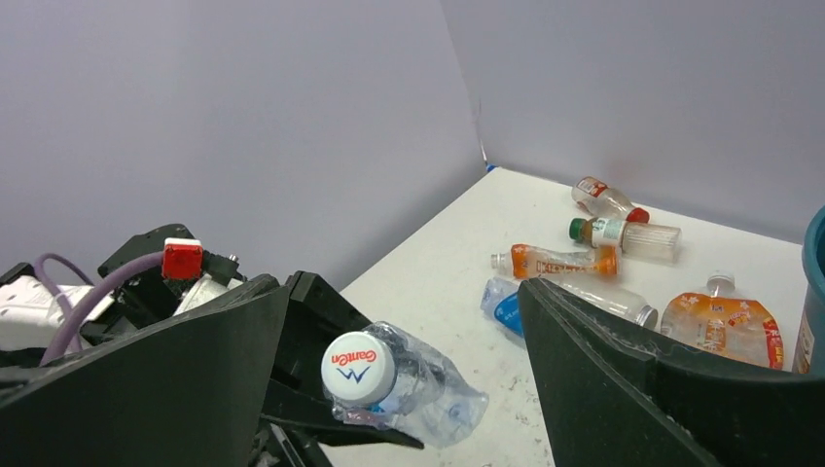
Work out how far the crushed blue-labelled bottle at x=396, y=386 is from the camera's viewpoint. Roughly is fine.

~21 cm.

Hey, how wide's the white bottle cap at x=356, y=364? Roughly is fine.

~3 cm.

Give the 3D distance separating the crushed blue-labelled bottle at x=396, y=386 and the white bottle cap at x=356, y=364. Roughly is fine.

~3 cm.

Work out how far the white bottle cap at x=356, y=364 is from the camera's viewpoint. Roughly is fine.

~19 cm.

